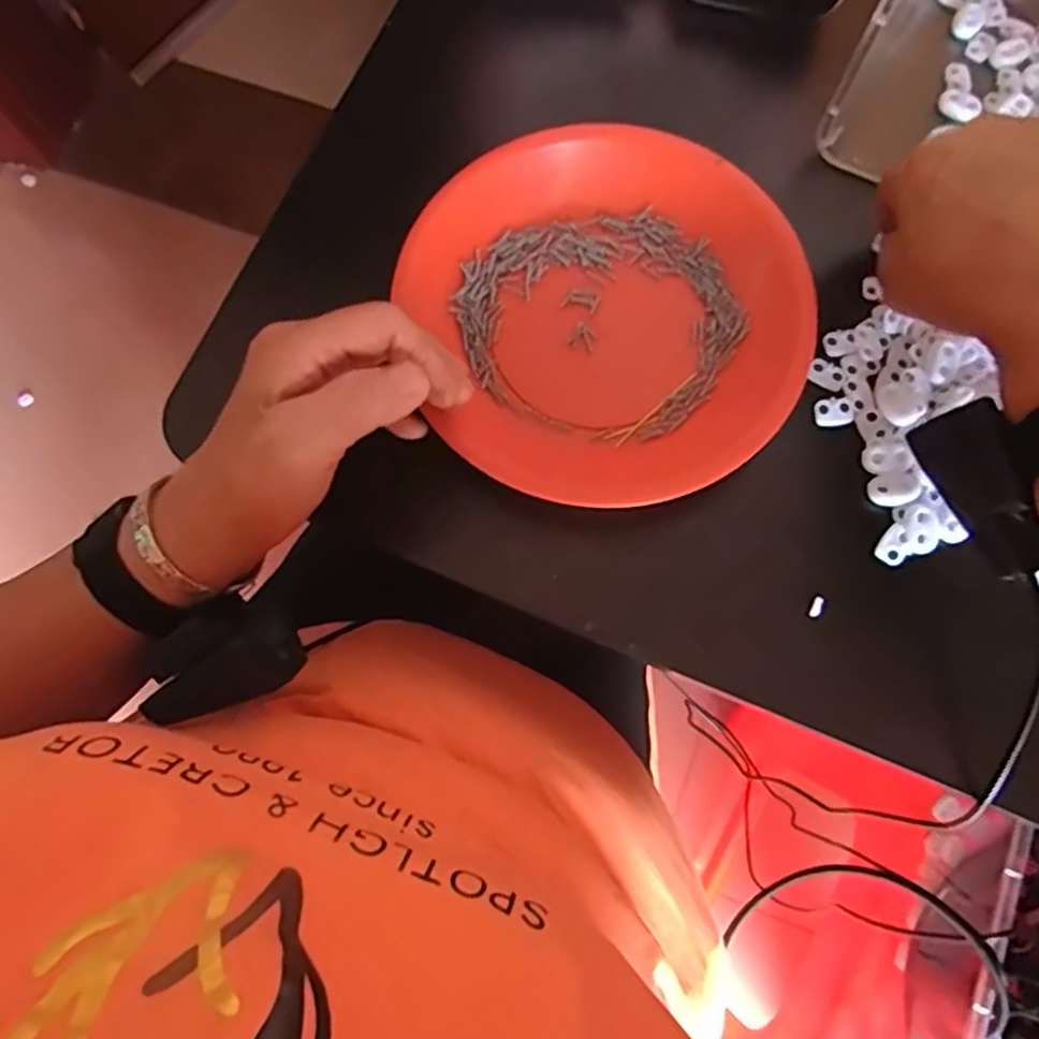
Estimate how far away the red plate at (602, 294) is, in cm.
35.5
